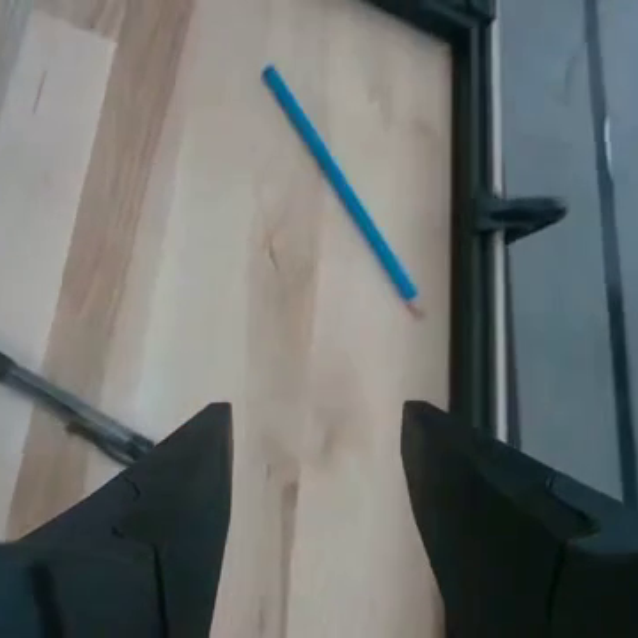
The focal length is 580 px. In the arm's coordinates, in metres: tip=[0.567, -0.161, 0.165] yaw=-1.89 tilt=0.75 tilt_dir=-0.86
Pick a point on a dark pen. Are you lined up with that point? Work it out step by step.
Dark pen: at (116, 440)
Spot straight below the gripper: (122, 452)
Gap right in the picture ≈ -0.004 m
Gap up in the picture ≈ 0.005 m
Picture right, in the arm's axes = (cos(yaw), sin(yaw)) = (cos(-1.89), sin(-1.89)) = (-0.314, -0.949)
Picture up, in the arm's axes = (-sin(yaw), cos(yaw)) = (0.949, -0.314)
Move = gap right · picture right + gap up · picture up = -0.004 · (-0.314, -0.949) + 0.005 · (0.949, -0.314) = (0.006, 0.002) m
New position = tip + move = (0.567, -0.161) + (0.006, 0.002) = (0.573, -0.159) m
Distance to move = √(0.006² + 0.002²) = 0.006 m
Lined up (within 0.02 m)? 0.006 < 0.02, so yes
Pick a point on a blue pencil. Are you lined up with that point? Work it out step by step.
Blue pencil: at (408, 291)
Spot straight below the gripper: (122, 452)
Gap right in the picture ≈ 0.160 m
Gap up in the picture ≈ 0.096 m
Picture right, in the arm's axes = (cos(yaw), sin(yaw)) = (cos(-1.89), sin(-1.89)) = (-0.314, -0.949)
Picture up, in the arm's axes = (-sin(yaw), cos(yaw)) = (0.949, -0.314)
Move = gap right · picture right + gap up · picture up = 0.160 · (-0.314, -0.949) + 0.096 · (0.949, -0.314) = (0.041, -0.182) m
New position = tip + move = (0.567, -0.161) + (0.041, -0.182) = (0.608, -0.343) m
Distance to move = √(0.041² + (-0.182)²) = 0.187 m
Lined up (within 0.02 m)? 0.187 ≥ 0.02, so no
